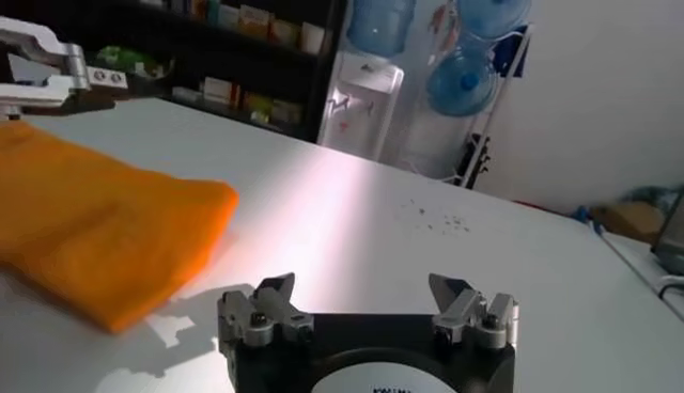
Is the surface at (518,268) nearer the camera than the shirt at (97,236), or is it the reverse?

shirt at (97,236)

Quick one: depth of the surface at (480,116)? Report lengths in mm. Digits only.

1817

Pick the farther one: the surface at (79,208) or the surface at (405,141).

surface at (405,141)

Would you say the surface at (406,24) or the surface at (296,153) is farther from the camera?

surface at (406,24)

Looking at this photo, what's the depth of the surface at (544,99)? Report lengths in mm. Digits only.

1779

